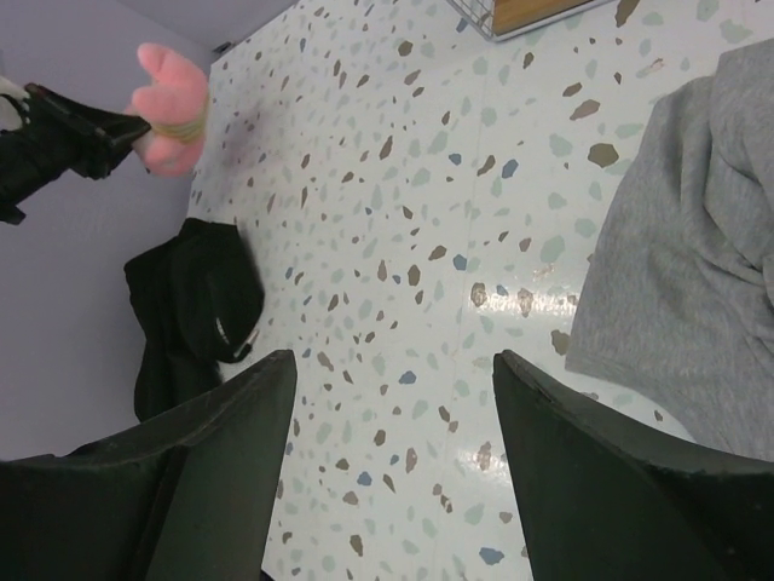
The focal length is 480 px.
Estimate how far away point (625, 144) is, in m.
0.304
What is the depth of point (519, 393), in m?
0.117
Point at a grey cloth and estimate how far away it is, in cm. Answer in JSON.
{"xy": [673, 323], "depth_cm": 26.0}
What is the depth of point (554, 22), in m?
0.354
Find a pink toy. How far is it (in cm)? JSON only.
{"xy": [175, 99], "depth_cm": 54.4}
